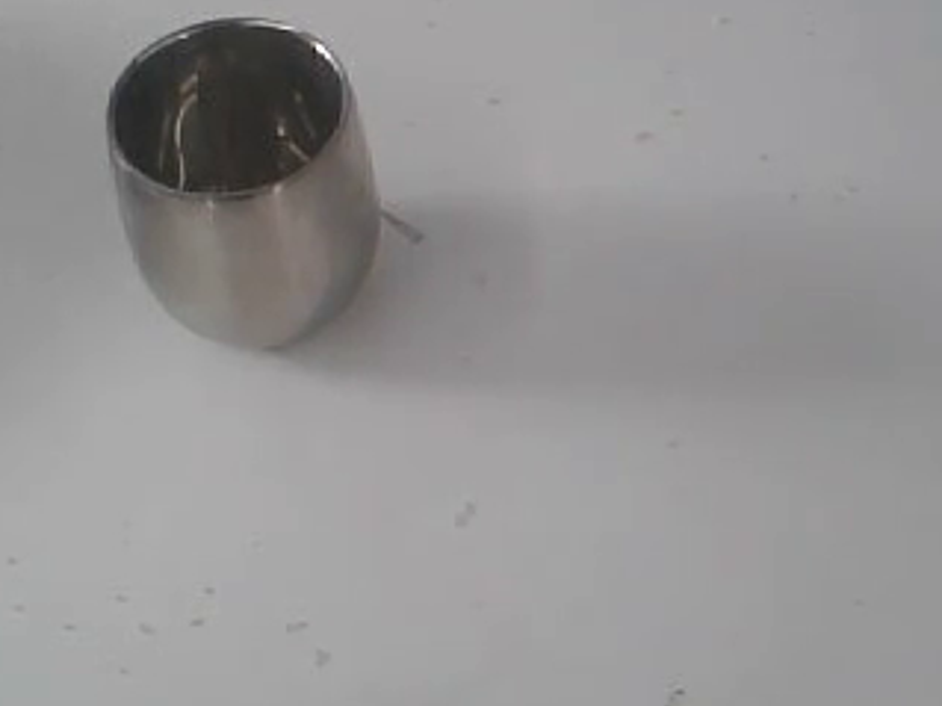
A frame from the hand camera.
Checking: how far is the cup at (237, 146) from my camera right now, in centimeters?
~44.1 centimeters
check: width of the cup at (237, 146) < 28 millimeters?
nope
